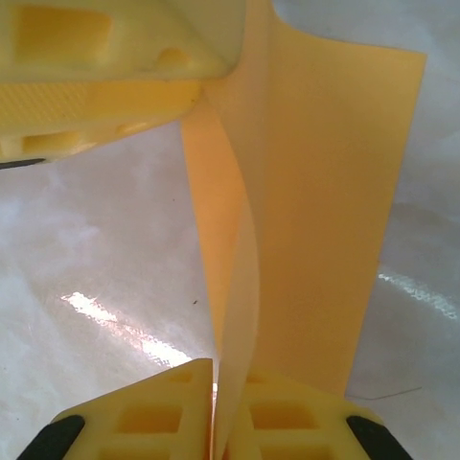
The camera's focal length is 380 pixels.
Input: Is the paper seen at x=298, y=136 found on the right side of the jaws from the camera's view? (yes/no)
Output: yes
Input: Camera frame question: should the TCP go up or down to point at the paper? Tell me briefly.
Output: Looks like up.
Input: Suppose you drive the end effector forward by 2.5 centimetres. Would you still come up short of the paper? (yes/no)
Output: yes
